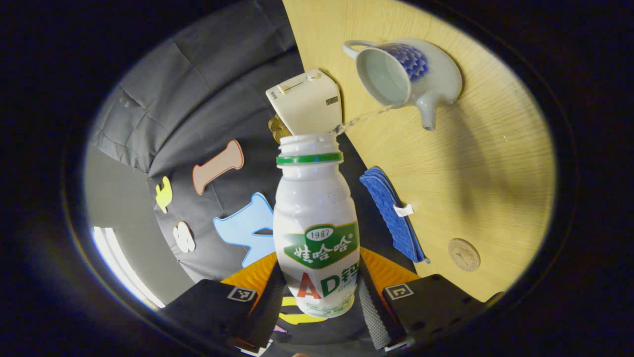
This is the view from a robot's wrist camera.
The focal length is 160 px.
In camera coordinates, the spot at column 360, row 96 has a depth of 29.2 cm.
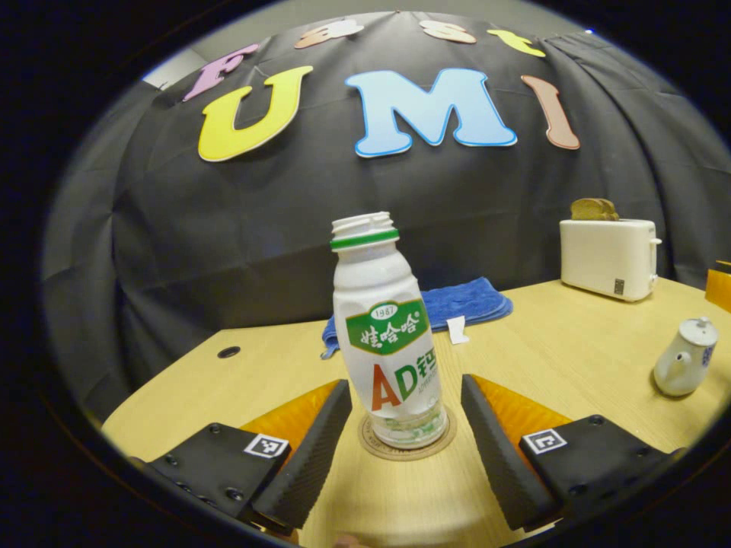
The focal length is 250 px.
In camera coordinates, the spot at column 496, row 278 has a depth of 47.4 cm.
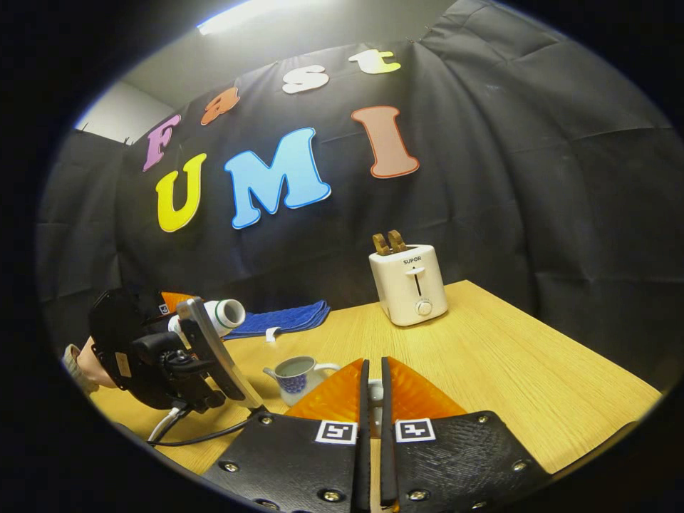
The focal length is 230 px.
In camera coordinates, the spot at column 246, row 288 has a depth of 71.9 cm.
